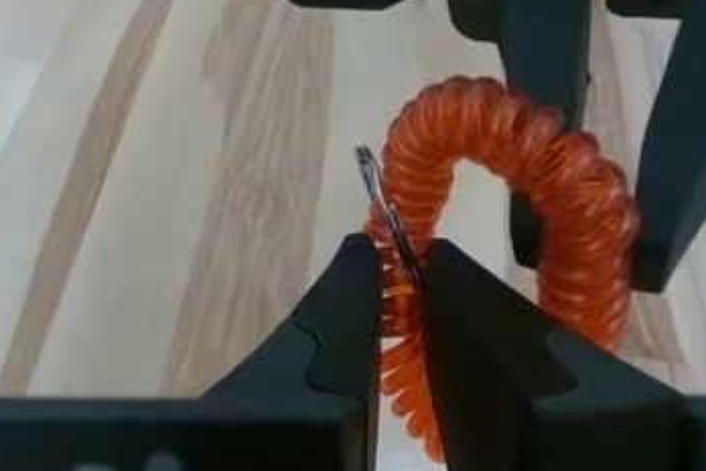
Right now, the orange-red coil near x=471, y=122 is 30mm from the gripper tips.
